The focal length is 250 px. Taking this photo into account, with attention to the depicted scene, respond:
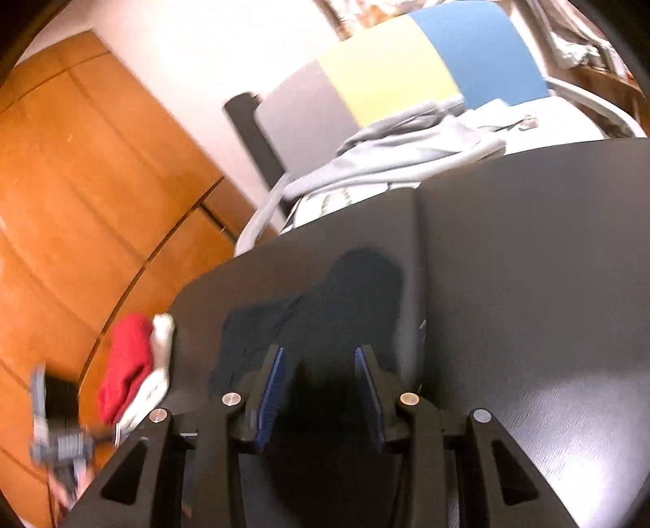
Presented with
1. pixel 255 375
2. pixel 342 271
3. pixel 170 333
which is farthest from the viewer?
pixel 170 333

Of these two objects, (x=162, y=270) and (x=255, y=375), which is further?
(x=162, y=270)

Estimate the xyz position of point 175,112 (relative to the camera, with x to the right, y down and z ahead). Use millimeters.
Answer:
(-855, -1015, 1046)

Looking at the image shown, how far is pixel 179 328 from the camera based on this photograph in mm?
568

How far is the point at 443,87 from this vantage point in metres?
0.547

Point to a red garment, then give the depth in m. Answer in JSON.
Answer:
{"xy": [125, 365], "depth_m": 0.368}

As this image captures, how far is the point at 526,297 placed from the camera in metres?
0.156

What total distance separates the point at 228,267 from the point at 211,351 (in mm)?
278

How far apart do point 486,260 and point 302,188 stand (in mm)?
728

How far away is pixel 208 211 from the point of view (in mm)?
1205

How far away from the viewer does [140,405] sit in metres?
0.375

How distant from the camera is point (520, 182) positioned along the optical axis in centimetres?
22.6

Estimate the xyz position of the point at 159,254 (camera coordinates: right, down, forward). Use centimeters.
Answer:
(-71.0, -12.8, 95.1)

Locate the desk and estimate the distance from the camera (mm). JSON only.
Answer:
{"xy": [528, 264], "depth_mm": 169}

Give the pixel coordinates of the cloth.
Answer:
(325, 300)

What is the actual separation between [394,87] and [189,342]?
949 millimetres

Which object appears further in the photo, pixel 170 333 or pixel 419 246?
pixel 170 333

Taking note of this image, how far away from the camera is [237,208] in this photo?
1.381 meters

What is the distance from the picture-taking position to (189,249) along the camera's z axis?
1.085 meters

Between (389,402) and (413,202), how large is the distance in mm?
322
